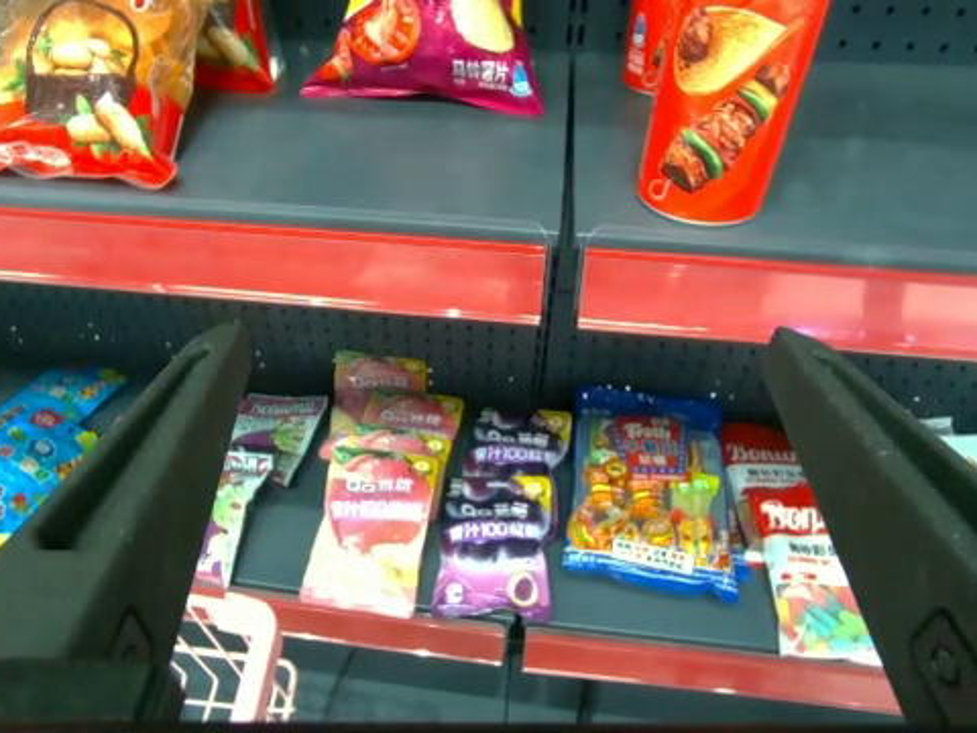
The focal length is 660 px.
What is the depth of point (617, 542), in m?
0.635
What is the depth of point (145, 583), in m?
0.084
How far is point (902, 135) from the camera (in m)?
0.403
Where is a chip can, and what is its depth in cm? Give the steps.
Location: (735, 64)
Edges: (659, 83), (787, 121)
Span in the image = √((787 - 659)² + (121 - 83)²) = 134 px
Physical span ≈ 6.2 cm
Distance = focal length × physical span / span in the image = 660 × 6.2 / 134 = 30.5 cm
